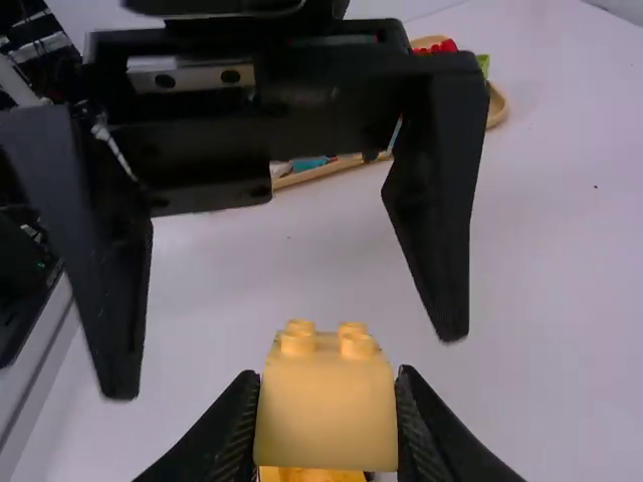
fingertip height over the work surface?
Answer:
The drop is 6.2 in.
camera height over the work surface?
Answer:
The camera is at 9.6 in.
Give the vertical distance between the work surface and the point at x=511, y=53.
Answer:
It's 0.0 in up.
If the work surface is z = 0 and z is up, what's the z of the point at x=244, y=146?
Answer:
Its height is 7.2 in.
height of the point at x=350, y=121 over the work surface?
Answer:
Its height is 7.1 in.
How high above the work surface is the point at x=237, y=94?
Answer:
Its height is 7.9 in.
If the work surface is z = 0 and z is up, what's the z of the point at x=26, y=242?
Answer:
It's 3.1 in up.
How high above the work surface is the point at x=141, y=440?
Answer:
It's 0.0 in up.
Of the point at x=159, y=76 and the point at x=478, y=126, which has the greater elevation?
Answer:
It's the point at x=159, y=76.
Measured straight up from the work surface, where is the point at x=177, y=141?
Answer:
Its height is 7.6 in.
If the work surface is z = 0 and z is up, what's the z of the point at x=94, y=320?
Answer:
Its height is 7.2 in.
